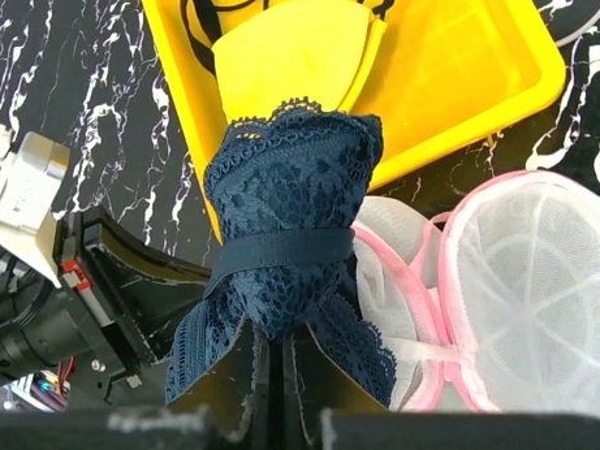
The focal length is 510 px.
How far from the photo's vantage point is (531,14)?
0.302 m

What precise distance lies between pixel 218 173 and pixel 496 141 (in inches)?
11.19

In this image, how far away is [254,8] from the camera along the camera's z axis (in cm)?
45.2

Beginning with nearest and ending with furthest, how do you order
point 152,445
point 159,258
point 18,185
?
1. point 152,445
2. point 18,185
3. point 159,258

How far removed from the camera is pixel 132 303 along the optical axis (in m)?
0.308

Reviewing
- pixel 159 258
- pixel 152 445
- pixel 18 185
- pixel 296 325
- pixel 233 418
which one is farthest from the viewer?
pixel 159 258

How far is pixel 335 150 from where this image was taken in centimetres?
12.3

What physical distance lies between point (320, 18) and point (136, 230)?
0.259 metres

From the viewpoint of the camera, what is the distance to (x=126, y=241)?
313 mm

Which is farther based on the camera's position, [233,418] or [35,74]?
[35,74]

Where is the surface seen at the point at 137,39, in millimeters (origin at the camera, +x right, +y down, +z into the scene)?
(-166, -188, 523)

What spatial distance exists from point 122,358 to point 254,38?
0.852ft

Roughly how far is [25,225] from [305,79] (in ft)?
0.714

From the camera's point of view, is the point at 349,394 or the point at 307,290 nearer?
the point at 349,394

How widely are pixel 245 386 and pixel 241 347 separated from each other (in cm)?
2.1

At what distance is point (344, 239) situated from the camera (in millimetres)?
124

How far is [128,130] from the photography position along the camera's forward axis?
512mm

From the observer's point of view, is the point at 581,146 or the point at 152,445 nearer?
the point at 152,445

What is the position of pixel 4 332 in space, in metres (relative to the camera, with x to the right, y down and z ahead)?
(-0.171, 0.062, 0.284)

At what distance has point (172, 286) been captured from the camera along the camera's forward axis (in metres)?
0.317

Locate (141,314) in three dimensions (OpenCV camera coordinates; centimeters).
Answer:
(-10.0, 5.6, 31.5)

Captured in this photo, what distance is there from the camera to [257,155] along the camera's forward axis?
4.75 inches

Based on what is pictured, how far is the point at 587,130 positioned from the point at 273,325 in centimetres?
30.6
